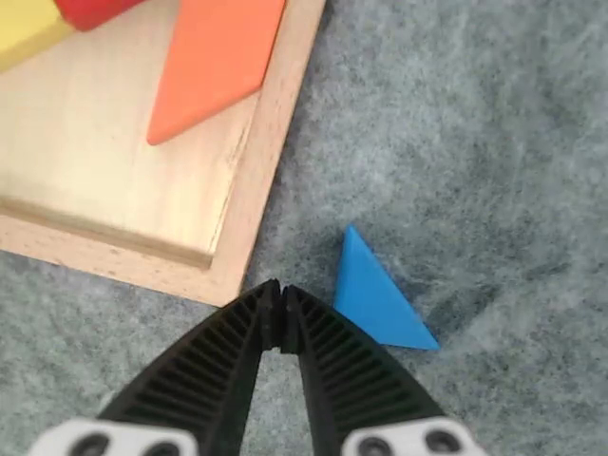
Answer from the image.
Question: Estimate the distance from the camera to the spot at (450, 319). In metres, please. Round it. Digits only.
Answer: 0.14

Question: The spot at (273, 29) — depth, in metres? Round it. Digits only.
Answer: 0.11

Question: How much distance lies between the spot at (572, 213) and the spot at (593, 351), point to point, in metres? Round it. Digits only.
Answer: 0.05

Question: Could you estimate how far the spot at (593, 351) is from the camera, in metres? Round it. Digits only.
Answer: 0.14

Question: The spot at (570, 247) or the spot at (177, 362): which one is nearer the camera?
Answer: spot at (177, 362)

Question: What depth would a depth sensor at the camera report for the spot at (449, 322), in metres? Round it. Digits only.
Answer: 0.14

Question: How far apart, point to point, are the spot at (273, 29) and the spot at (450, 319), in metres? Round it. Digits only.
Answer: 0.10

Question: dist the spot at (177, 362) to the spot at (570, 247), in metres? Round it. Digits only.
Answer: 0.12

